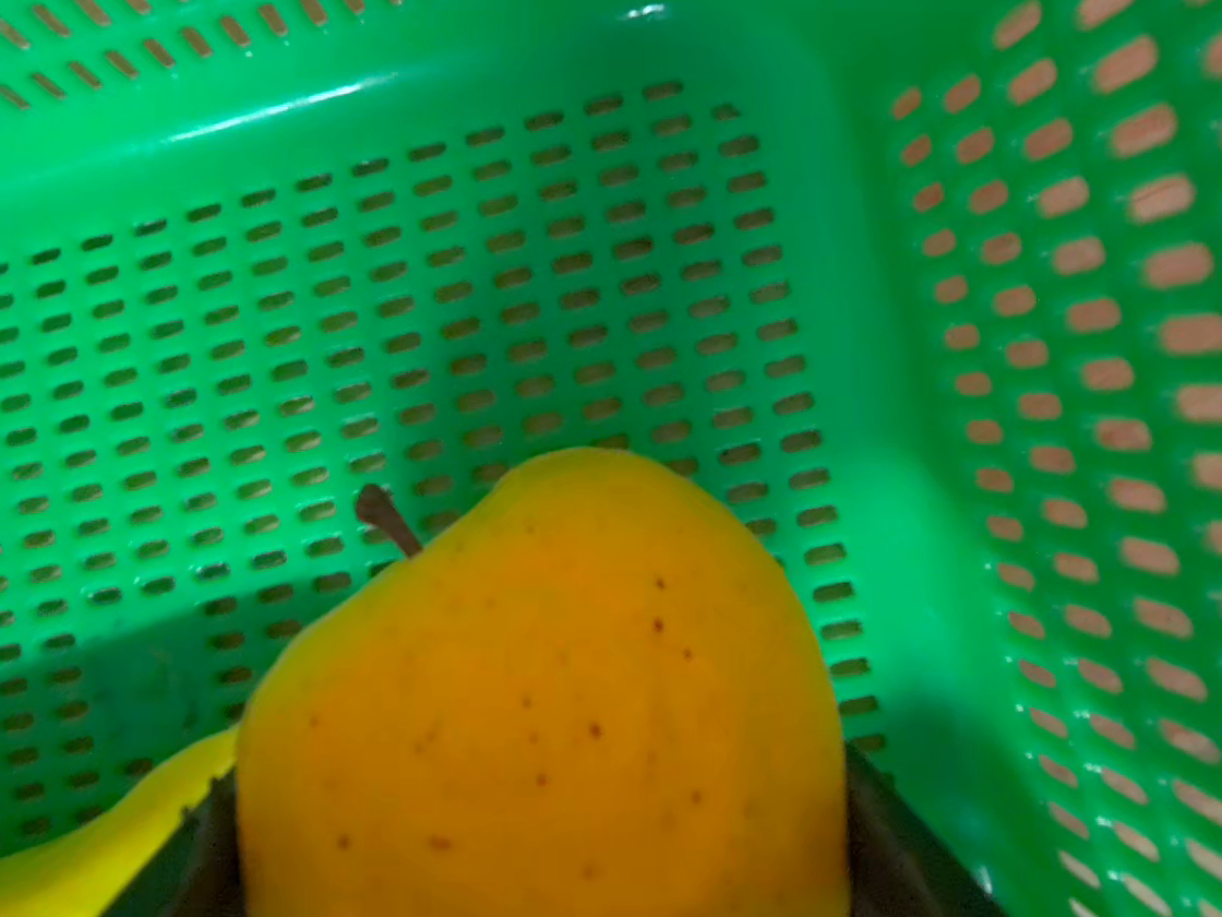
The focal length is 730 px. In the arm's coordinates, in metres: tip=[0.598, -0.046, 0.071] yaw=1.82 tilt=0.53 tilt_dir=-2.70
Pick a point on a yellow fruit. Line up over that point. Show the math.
Yellow fruit: at (541, 748)
Spot straight below the gripper: (558, 793)
Gap right in the picture ~ 0.001 m
Gap up in the picture ~ 0.014 m
Picture right, in the arm's axes = (cos(yaw), sin(yaw)) = (cos(1.82), sin(1.82)) = (-0.247, 0.969)
Picture up, in the arm's axes = (-sin(yaw), cos(yaw)) = (-0.969, -0.247)
Move = gap right * picture right + gap up * picture up = 0.001 * (-0.247, 0.969) + 0.014 * (-0.969, -0.247) = (-0.014, -0.002) m
New position = tip + move = (0.598, -0.046) + (-0.014, -0.002) = (0.584, -0.048) m
Distance to move = sqrt((-0.014)**2 + (-0.002)**2) = 0.014 m
Lined up before the move (within 0.02 m)? 0.014 < 0.02, so yes
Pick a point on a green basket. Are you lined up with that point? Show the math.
Green basket: at (970, 138)
Spot straight below the gripper: (558, 793)
Gap right in the picture ~ 0.060 m
Gap up in the picture ~ 0.085 m
Picture right, in the arm's axes = (cos(yaw), sin(yaw)) = (cos(1.82), sin(1.82)) = (-0.247, 0.969)
Picture up, in the arm's axes = (-sin(yaw), cos(yaw)) = (-0.969, -0.247)
Move = gap right * picture right + gap up * picture up = 0.060 * (-0.247, 0.969) + 0.085 * (-0.969, -0.247) = (-0.097, 0.037) m
New position = tip + move = (0.598, -0.046) + (-0.097, 0.037) = (0.501, -0.009) m
Distance to move = sqrt((-0.097)**2 + 0.037**2) = 0.104 m
Lined up (within 0.02 m)? 0.104 >= 0.02, so no
